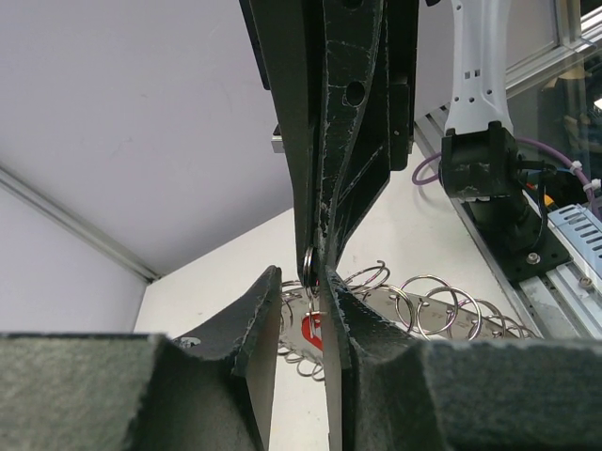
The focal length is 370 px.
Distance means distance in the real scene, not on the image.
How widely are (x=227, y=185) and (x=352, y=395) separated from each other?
0.75 metres

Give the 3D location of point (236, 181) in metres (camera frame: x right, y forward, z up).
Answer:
(-0.136, 0.773, 0.099)

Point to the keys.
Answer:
(313, 331)

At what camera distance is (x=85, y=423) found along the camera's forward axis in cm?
3.0

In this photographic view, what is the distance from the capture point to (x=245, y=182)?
30.57 inches

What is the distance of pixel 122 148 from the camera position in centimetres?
70.5

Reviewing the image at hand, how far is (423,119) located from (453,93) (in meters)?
0.30

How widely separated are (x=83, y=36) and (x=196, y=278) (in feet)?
1.57

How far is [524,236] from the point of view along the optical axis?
0.45m

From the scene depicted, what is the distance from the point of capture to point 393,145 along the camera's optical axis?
186mm

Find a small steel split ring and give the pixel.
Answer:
(308, 263)

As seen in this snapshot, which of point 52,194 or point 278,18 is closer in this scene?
point 278,18

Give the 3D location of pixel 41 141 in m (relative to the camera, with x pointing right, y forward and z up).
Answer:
(-0.489, 0.686, 0.165)

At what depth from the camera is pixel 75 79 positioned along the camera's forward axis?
0.61 meters

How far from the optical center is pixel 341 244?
0.567 feet

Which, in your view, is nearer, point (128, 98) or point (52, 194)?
point (128, 98)

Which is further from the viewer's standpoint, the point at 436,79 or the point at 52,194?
the point at 52,194

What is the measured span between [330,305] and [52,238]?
84.2 centimetres

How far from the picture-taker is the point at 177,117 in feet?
2.20
